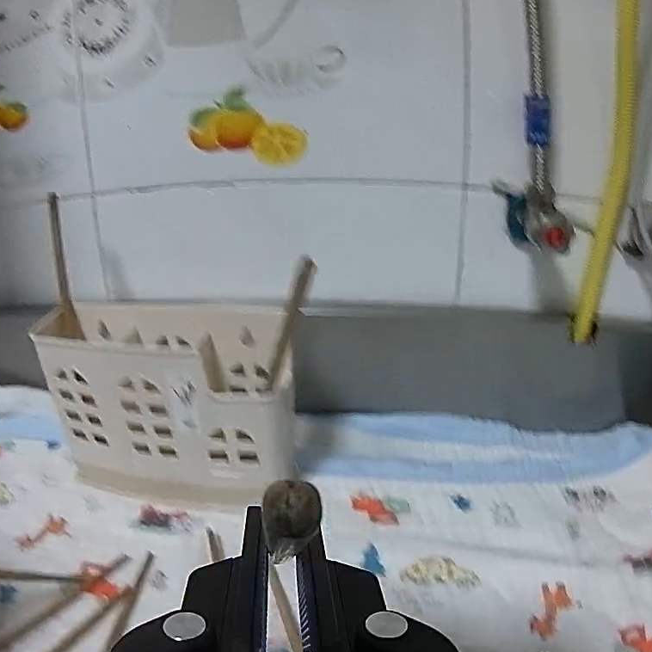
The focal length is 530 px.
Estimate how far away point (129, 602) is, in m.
0.332
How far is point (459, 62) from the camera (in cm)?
34.5
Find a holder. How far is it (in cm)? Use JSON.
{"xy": [161, 405], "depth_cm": 36.7}
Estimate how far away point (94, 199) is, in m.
0.453
